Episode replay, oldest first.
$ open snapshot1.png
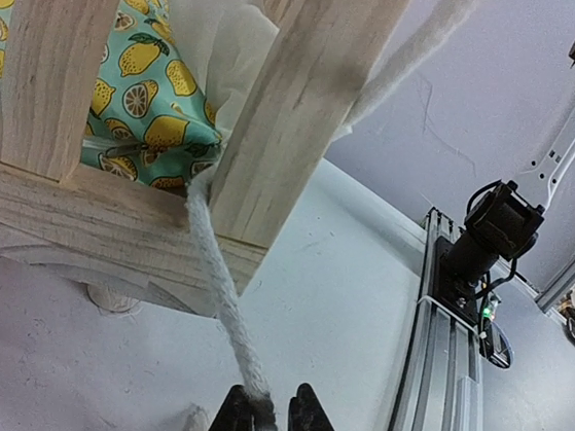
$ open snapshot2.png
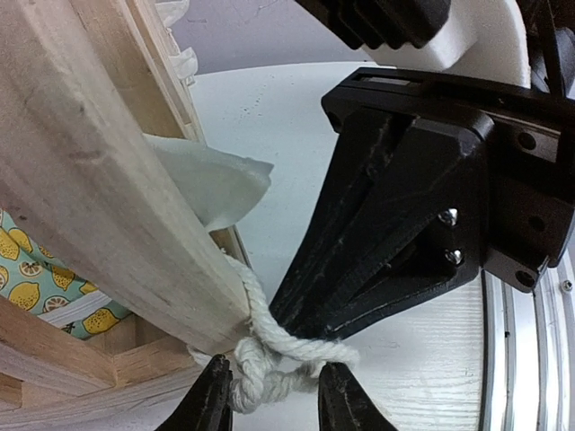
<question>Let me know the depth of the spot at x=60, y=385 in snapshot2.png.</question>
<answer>approximately 3.4 inches</answer>
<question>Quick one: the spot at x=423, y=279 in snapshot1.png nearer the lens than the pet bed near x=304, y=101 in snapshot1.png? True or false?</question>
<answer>false</answer>
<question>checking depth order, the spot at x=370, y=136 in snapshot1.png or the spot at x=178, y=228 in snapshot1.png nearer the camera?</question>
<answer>the spot at x=178, y=228 in snapshot1.png</answer>
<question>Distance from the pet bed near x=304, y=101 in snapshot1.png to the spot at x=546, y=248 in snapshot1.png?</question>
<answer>approximately 27.0 inches</answer>
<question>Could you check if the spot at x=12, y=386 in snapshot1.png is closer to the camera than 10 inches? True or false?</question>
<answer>true</answer>
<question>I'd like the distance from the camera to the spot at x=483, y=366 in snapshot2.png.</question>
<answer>approximately 6.8 inches</answer>
